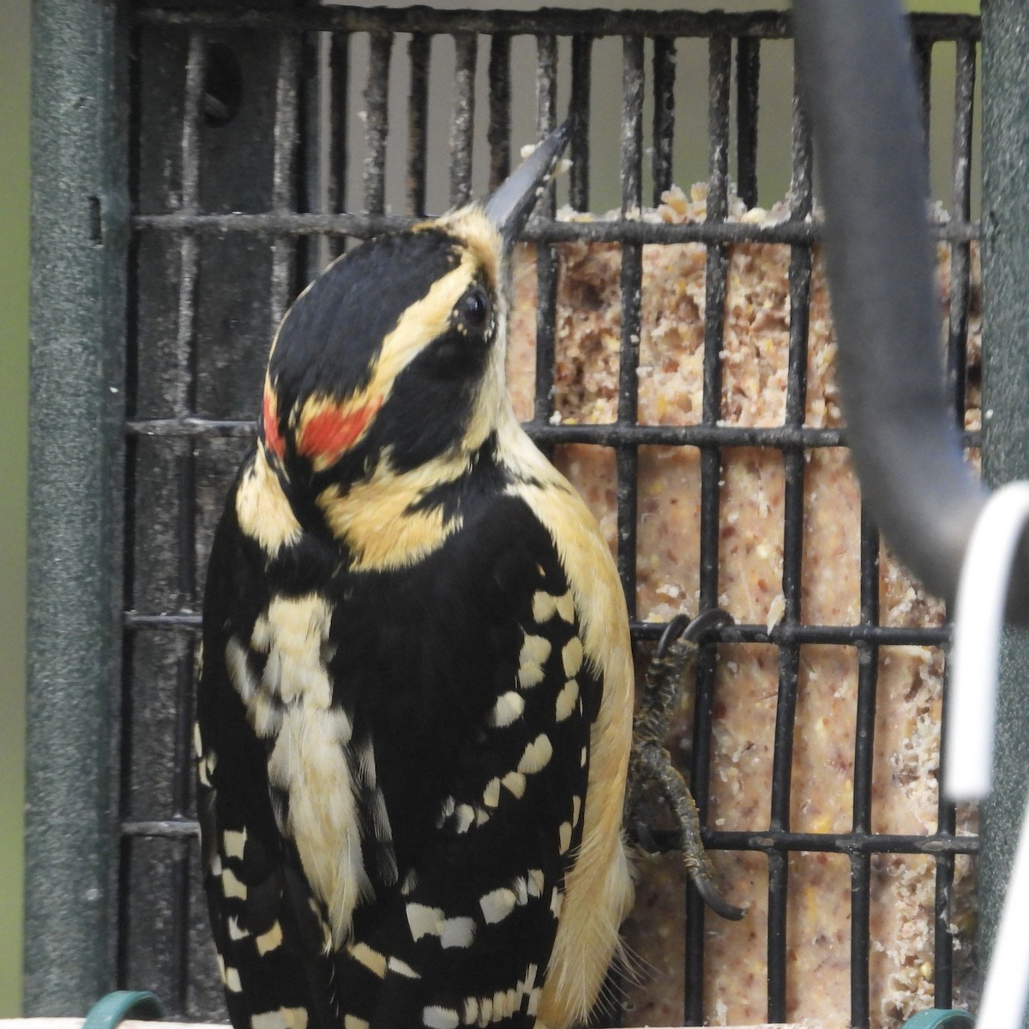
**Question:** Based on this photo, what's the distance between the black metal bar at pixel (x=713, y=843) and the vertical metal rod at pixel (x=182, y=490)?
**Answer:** 9.4 cm.

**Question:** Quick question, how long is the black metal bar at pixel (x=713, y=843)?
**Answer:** 12.3 cm.

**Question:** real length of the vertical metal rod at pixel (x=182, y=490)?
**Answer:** 14.5 cm.

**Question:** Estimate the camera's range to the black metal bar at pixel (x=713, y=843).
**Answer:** 34.2 cm.

